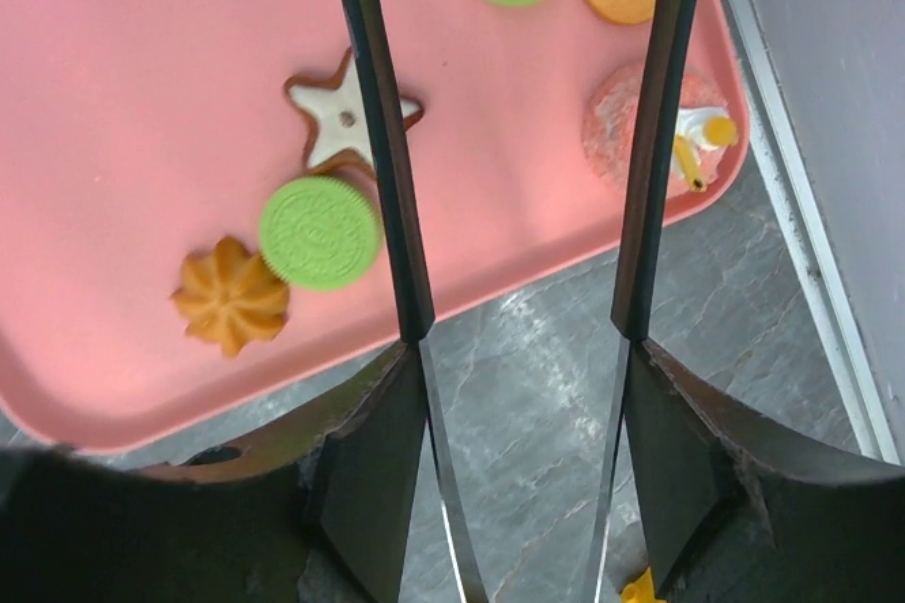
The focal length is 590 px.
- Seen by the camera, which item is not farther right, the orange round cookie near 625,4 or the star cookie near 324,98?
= the star cookie
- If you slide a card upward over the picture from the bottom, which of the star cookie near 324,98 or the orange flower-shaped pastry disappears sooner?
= the orange flower-shaped pastry
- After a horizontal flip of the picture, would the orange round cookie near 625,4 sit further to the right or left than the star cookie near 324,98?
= left
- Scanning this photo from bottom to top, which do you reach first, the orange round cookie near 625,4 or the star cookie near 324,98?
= the star cookie
